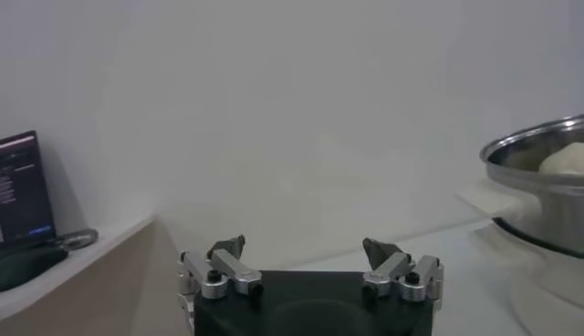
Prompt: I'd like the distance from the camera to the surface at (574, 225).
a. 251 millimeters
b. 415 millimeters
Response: a. 251 millimeters

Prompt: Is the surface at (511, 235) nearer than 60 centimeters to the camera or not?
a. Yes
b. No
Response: a. Yes

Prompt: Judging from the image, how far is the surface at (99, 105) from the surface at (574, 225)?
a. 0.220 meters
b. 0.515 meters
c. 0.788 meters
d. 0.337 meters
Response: c. 0.788 meters

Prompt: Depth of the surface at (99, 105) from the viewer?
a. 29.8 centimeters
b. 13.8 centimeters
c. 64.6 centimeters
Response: c. 64.6 centimeters

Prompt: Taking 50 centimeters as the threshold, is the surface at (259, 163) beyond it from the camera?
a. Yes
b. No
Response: a. Yes

